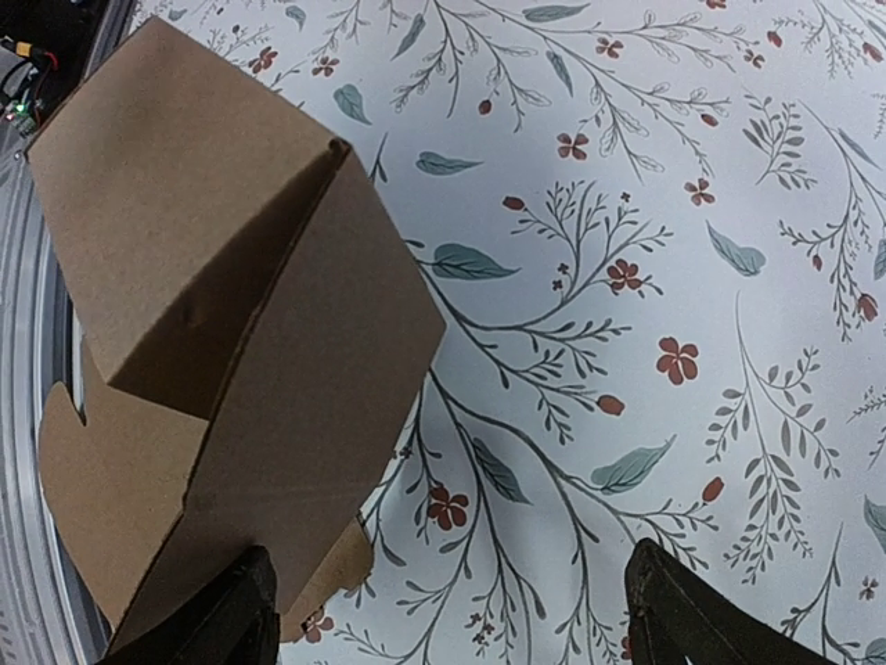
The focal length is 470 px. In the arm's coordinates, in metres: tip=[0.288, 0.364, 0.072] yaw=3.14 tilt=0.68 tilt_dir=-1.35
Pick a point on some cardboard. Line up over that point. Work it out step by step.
Cardboard: pixel (263, 324)
Spot straight below the gripper: (483, 523)
Offset right in the image ≈ -0.020 m
Offset up in the image ≈ 0.048 m
Image right, in the arm's axes = (cos(yaw), sin(yaw)) = (cos(3.14), sin(3.14)) = (-1.000, 0.002)
Image up, in the arm's axes = (-sin(yaw), cos(yaw)) = (-0.002, -1.000)
Move = offset right × image right + offset up × image up = -0.020 × (-1.000, 0.002) + 0.048 × (-0.002, -1.000) = (0.020, -0.048) m
New position = tip + move = (0.288, 0.364) + (0.020, -0.048) = (0.308, 0.316) m
Length of the move = √(0.020² + (-0.048)²) = 0.052 m
Lined up already (within 0.02 m)? 0.052 ≥ 0.02, so no
